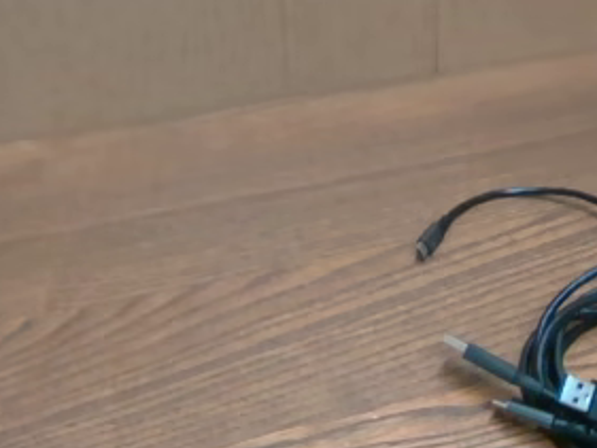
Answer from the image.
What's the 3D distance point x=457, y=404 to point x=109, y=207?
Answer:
28.3 centimeters
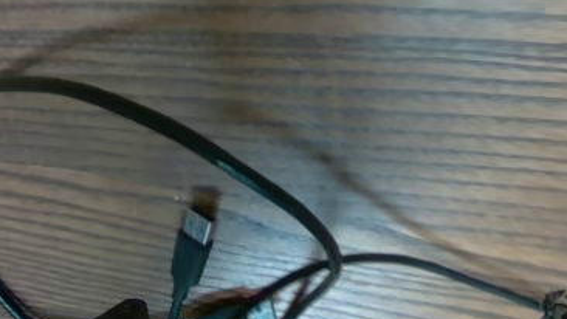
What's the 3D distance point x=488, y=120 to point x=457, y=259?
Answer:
6.8 centimeters
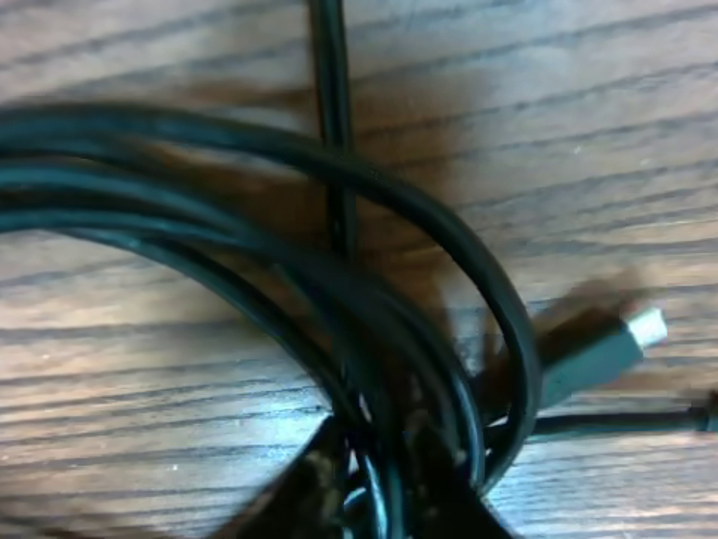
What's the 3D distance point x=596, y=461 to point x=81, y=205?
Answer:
11.9 centimeters
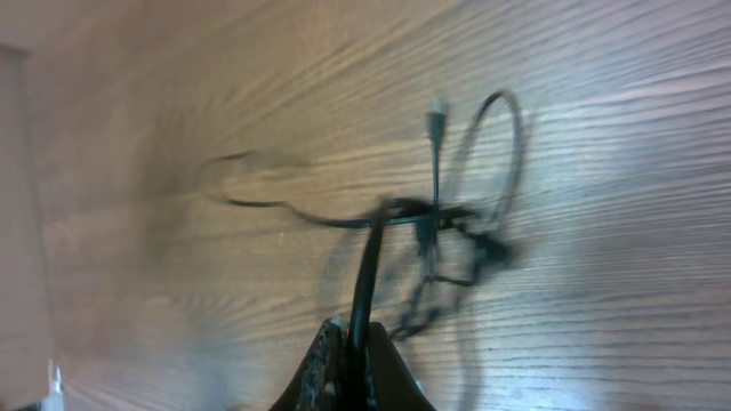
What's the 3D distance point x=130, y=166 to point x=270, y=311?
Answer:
37.9 centimeters
